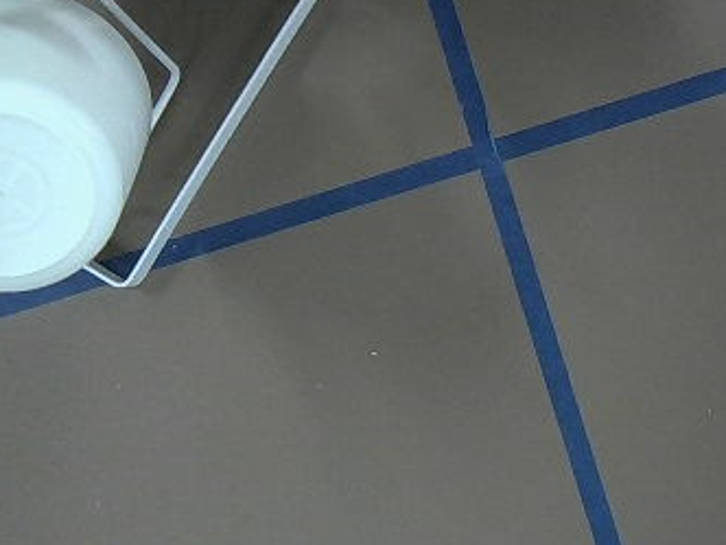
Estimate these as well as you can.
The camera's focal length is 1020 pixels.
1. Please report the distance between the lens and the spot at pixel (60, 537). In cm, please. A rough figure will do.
approximately 43 centimeters
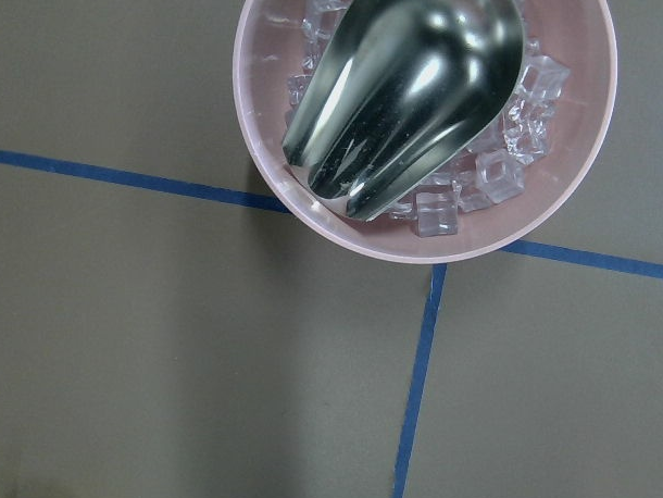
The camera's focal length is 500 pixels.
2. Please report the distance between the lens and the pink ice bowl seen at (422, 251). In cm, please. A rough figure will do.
approximately 28 centimeters
